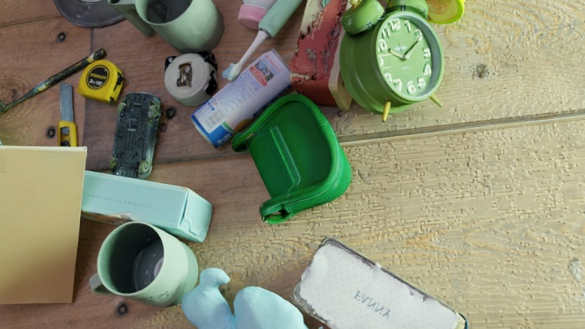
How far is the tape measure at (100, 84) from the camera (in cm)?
111.0
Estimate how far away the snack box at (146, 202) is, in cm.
99.7
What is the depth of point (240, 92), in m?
0.99
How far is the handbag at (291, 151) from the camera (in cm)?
95.4
